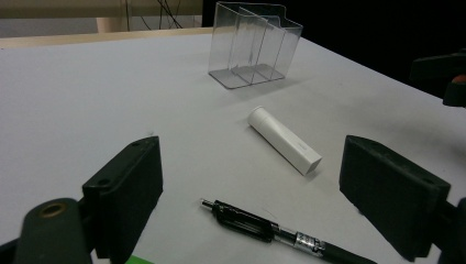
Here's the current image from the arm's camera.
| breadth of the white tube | 2.6 cm. |
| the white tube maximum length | 9.0 cm. |
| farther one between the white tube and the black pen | The white tube. |
